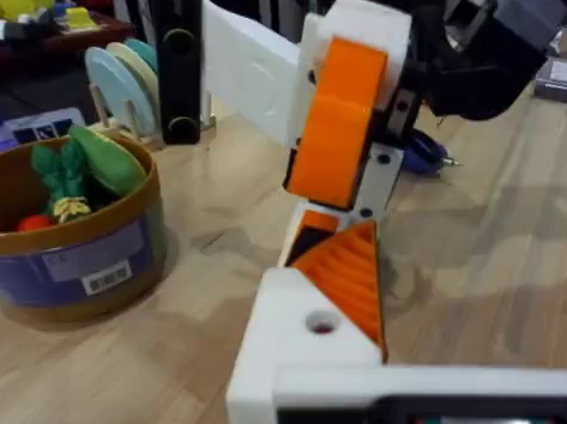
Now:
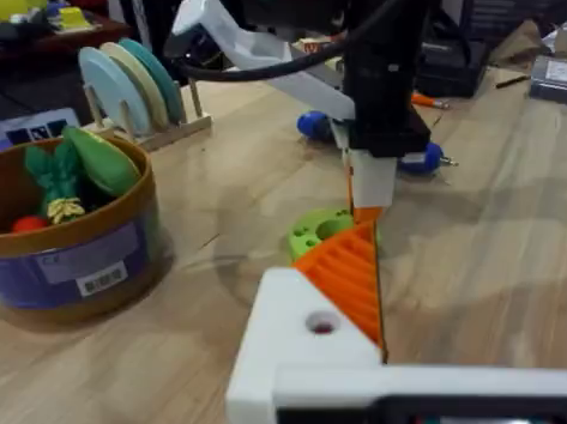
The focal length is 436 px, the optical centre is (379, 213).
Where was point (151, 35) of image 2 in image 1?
[156, 35]
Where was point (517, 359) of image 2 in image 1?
[518, 360]
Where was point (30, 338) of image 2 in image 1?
[35, 336]
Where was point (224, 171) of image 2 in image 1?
[228, 171]
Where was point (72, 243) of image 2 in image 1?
[77, 242]
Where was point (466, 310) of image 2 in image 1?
[469, 311]
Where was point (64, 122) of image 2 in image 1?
[69, 122]
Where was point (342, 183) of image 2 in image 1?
hidden
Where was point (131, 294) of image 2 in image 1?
[135, 292]
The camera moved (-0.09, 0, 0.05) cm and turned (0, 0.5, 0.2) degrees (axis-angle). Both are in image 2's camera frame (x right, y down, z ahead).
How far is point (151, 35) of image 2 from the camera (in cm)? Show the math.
Same point in image 1: (156, 35)
Lens distortion: small
Without the rotation = (156, 35) rotated by (0, -0.5, -0.2) degrees = (151, 35)
Parallax in x = 151 - 151 = 0 px, too small to triangulate
Estimated depth ~ 264.1 cm
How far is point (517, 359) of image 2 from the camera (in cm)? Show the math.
Same point in image 1: (518, 360)
Lens distortion: small
Without the rotation = (518, 360) rotated by (0, -0.5, -0.2) degrees = (514, 359)
Parallax in x = 514 - 517 = -3 px, too small to triangulate
Estimated depth ~ 33.9 cm
